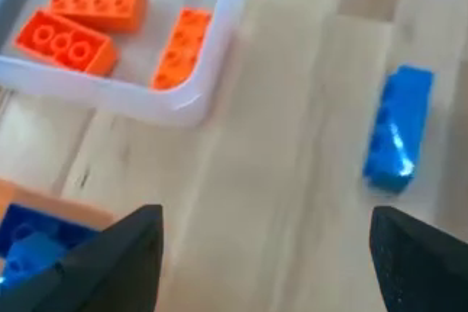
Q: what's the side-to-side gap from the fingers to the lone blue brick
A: Right: 0.079 metres
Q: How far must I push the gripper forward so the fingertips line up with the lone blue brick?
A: 0.145 metres
